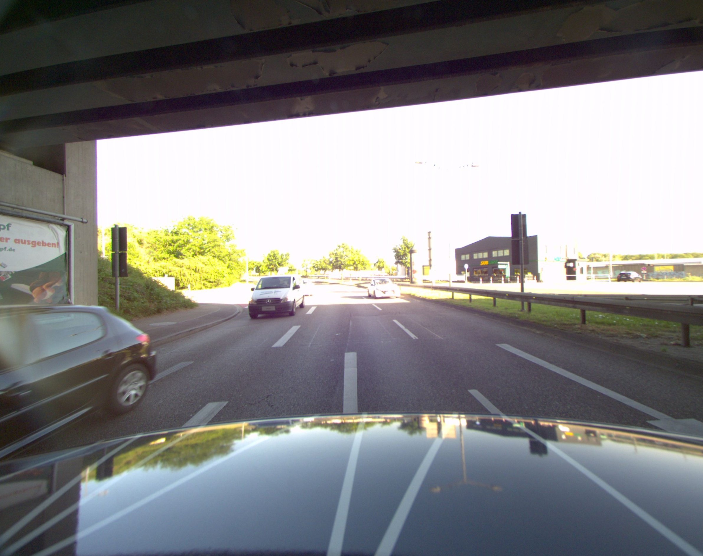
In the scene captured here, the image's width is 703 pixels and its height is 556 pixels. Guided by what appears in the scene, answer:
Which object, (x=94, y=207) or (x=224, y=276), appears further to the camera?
(x=224, y=276)

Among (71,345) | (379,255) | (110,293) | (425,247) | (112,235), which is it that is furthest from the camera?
(379,255)

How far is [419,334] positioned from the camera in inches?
295

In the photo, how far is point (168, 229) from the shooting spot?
5673cm

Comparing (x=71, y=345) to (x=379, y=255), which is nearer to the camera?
(x=71, y=345)

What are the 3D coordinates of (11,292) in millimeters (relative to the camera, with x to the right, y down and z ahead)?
(-7989, 335, 6814)

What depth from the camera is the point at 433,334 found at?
292 inches

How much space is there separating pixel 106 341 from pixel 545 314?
11.1m

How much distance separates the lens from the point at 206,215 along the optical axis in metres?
61.1

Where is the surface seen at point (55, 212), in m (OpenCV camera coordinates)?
(-8.07, -1.79, 7.84)

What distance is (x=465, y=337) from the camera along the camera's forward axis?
6.94m

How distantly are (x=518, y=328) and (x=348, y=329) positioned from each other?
197 inches

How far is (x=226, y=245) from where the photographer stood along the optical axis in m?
57.8

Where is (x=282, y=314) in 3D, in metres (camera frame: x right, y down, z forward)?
(-2.83, 1.54, 11.46)

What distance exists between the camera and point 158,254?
53.0 metres

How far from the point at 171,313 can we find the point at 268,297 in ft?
16.2

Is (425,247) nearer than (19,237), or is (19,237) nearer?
(19,237)

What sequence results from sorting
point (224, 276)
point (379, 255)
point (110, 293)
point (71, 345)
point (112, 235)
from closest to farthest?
point (71, 345) < point (112, 235) < point (110, 293) < point (224, 276) < point (379, 255)

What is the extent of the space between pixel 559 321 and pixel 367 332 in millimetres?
5659

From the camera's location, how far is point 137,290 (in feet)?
44.5

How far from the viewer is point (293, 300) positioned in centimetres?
1212

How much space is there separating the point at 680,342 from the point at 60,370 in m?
9.81

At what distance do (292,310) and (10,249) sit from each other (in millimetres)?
7632
